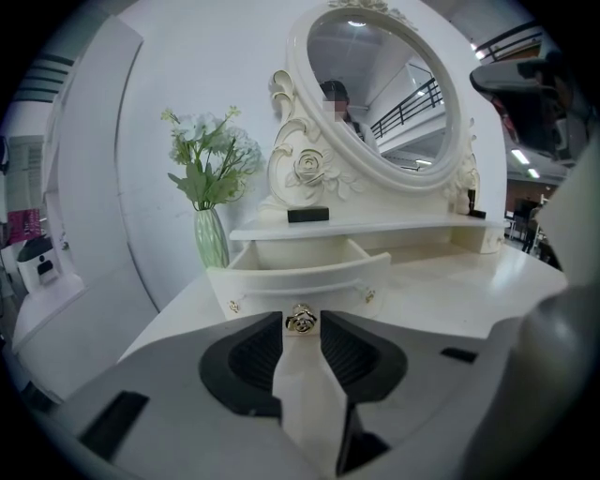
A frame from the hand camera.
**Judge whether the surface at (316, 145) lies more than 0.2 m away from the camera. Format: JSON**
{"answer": true}

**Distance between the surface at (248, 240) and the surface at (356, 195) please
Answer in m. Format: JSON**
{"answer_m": 0.229}

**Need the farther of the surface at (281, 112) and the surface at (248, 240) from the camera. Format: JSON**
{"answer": "surface at (281, 112)"}

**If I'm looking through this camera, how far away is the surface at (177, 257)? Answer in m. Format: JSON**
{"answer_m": 0.371}

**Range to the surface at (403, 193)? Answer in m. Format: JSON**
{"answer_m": 0.272}

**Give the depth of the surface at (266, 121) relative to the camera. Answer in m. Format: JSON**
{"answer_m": 0.250}

